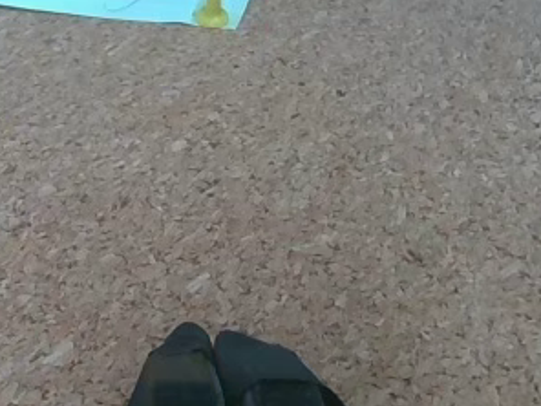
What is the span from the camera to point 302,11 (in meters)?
0.18

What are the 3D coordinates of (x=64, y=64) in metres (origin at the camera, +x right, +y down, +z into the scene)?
(-0.046, -0.031, 0.162)

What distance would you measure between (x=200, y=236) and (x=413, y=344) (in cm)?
3.9

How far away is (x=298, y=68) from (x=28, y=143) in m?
0.06

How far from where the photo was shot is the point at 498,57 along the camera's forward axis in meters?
0.16

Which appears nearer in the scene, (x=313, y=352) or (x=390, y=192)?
(x=313, y=352)

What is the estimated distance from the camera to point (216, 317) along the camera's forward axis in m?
0.11

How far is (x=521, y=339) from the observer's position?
110 millimetres

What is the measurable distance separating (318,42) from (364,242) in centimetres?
6.1

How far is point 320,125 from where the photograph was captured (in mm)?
146

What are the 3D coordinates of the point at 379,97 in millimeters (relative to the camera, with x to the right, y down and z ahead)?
(21, -21, 153)

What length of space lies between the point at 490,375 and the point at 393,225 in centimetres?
3.1

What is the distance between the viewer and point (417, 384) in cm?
10.4

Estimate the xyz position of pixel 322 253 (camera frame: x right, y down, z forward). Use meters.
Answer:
(0.008, 0.008, 0.121)

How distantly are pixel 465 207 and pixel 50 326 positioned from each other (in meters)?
0.07

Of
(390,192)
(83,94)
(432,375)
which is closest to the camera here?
(432,375)

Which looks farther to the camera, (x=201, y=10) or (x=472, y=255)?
(x=201, y=10)

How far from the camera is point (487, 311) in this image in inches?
4.46

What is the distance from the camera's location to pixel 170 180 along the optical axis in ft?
0.44

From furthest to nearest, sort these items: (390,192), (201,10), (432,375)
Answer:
(201,10)
(390,192)
(432,375)

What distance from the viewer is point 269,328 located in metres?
0.11

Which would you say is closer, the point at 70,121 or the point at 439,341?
the point at 439,341

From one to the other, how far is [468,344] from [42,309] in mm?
65
